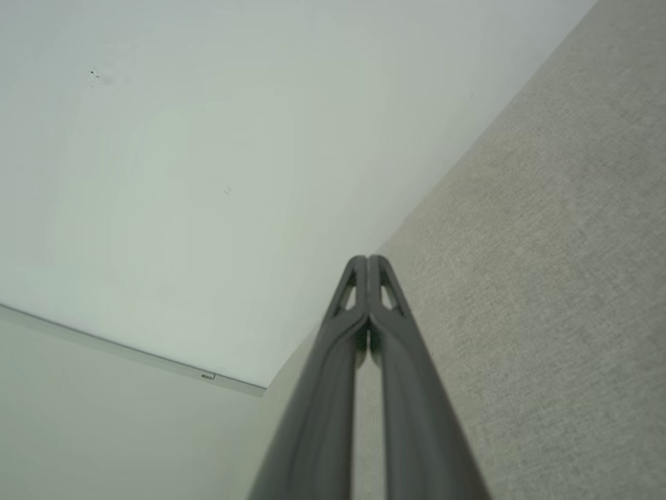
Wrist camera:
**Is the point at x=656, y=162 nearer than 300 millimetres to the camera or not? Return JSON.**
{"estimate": true}

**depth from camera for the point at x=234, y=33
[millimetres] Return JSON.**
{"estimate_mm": 518}

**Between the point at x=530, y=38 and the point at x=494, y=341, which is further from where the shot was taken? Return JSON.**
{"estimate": "point at x=530, y=38"}

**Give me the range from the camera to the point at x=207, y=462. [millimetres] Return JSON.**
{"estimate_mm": 958}

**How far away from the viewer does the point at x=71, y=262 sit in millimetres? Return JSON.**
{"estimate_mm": 854}

